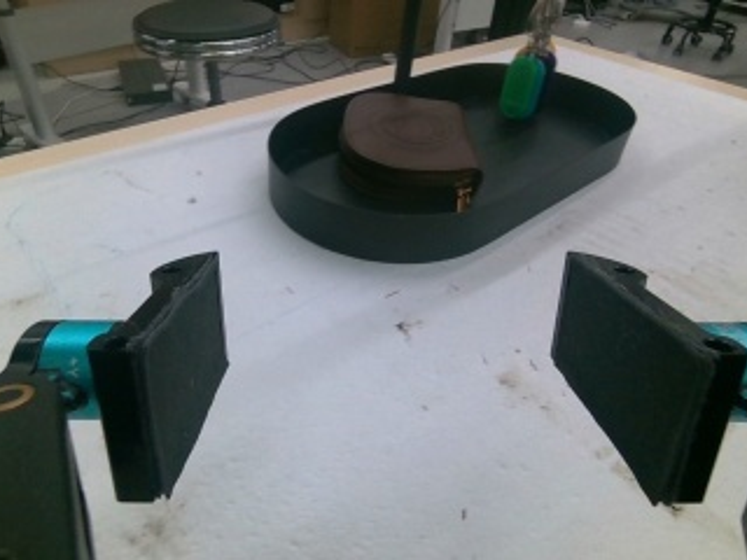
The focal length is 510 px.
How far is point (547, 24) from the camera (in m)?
0.374
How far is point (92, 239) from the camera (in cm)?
27.6
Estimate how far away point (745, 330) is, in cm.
8.0
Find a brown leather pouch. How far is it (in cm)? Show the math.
Pixel: (409, 164)
Edge pixels: (339, 139), (478, 160)
Apparent span = sqrt((478 - 339)^2 + (160 - 139)^2) = 141 px
Physical span ≈ 8.6 cm
Depth = focal length * physical span / apparent span = 510 * 8.6 / 141 = 31.1 cm
